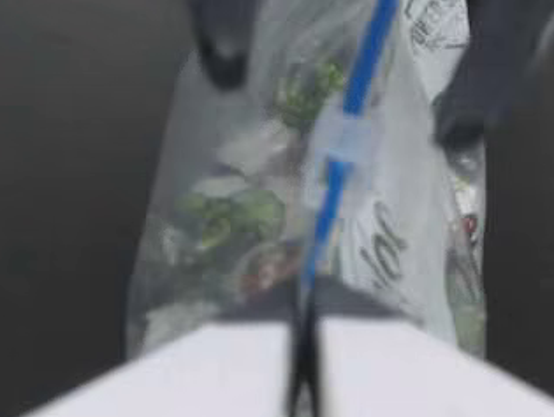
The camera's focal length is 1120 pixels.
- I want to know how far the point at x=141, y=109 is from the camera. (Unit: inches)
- Roughly 12.6 in from the viewpoint.
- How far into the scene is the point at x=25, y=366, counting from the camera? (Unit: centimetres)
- About 27.0 cm from the camera.
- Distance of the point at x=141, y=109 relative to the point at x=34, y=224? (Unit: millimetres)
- Around 48 mm.
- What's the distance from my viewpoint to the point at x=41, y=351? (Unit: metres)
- Maybe 0.273 m.
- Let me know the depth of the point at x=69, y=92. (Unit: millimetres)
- About 321 mm.
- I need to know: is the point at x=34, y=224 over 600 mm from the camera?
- No.
